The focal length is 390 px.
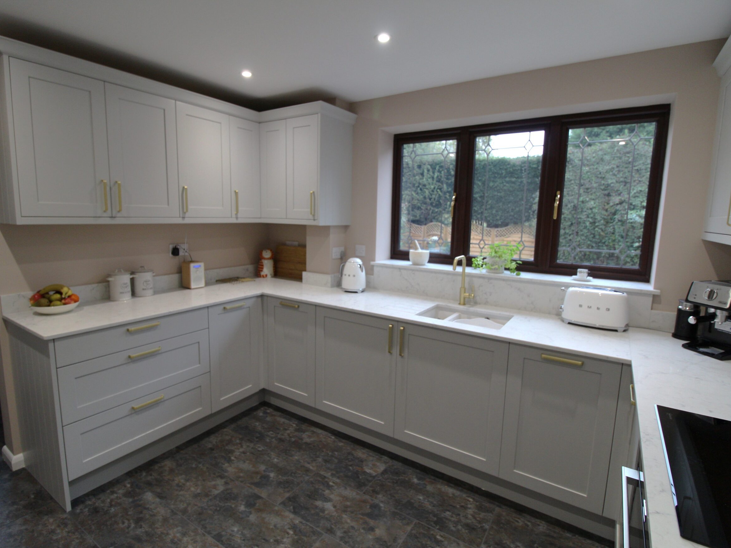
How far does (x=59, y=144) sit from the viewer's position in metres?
2.10

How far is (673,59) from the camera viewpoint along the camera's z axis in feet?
6.64

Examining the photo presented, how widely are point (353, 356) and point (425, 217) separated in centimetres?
132

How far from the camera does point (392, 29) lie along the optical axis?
1.93m

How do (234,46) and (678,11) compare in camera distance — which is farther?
(234,46)

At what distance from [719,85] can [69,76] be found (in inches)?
134

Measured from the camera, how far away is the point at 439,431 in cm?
224

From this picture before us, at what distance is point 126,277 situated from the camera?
8.50 ft

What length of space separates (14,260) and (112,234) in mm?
554

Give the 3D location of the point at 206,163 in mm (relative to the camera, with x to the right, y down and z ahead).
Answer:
(-1161, -805, 2830)

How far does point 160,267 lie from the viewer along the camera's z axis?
2.94m

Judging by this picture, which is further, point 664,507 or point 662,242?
point 662,242

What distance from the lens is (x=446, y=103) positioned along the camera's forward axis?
107 inches

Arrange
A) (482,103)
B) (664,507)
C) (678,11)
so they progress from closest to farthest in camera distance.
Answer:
1. (664,507)
2. (678,11)
3. (482,103)

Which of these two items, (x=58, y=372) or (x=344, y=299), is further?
(x=344, y=299)

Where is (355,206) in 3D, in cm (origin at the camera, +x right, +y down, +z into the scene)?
(-9, -57, 324)

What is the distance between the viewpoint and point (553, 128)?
2.57 meters

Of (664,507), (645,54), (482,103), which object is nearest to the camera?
(664,507)

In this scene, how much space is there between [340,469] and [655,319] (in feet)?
6.66

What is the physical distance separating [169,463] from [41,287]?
1309mm

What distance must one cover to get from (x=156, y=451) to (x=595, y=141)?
341 cm

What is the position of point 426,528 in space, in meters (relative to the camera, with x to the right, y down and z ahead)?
(0.30, 1.26, 1.91)

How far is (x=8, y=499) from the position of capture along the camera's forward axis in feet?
6.69
